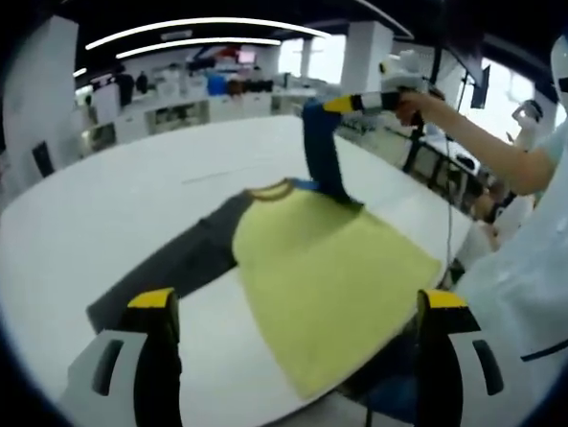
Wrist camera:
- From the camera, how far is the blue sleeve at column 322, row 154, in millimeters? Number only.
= 385
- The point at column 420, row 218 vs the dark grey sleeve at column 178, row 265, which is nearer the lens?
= dark grey sleeve at column 178, row 265
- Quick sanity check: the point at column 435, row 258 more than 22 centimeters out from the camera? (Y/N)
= Y
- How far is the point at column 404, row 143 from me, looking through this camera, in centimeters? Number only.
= 375.3
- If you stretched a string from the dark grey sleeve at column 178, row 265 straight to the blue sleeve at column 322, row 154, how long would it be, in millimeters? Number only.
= 342
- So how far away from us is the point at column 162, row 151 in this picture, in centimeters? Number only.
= 70.8
